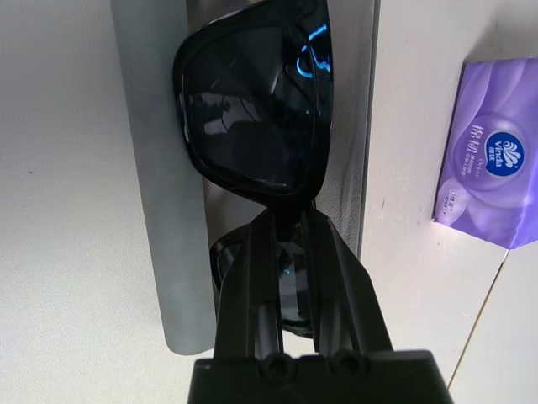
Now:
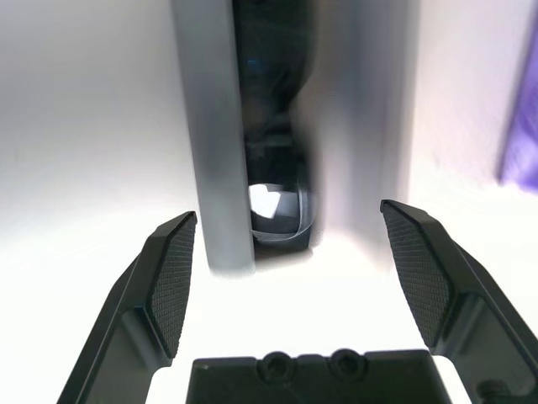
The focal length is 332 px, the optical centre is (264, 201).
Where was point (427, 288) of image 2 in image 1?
on the gripper
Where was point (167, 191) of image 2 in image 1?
[114, 274]
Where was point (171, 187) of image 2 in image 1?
[119, 269]
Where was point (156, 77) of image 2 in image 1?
[99, 149]
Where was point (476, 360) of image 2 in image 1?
on the gripper
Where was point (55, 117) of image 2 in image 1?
out of view
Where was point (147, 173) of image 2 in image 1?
[89, 258]
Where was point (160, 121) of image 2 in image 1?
[104, 198]
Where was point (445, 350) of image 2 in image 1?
on the gripper
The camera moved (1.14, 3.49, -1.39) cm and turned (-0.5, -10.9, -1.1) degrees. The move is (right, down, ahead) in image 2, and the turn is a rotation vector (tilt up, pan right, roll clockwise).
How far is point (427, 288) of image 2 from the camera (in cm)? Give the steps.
Same point in image 1: it moves with the camera, so can't triangulate
Depth ≈ 9.1 cm
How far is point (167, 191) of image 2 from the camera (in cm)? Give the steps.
Same point in image 1: (114, 274)
Lens distortion: small
Without the rotation = (114, 274) rotated by (0.5, 10.9, 1.1) degrees = (184, 264)
Parallax in y = 264 - 191 = 73 px
Pixels from centre = 264 - 201 = 63 px
Depth = (focal length × move down - pixels from centre × move ahead) / parallax = (332 × 3.49 - 63 × (-1.39)) / 73 = (1158.68 - (-87.57)) / 73 = 1246.25 / 73 = 17.1 cm
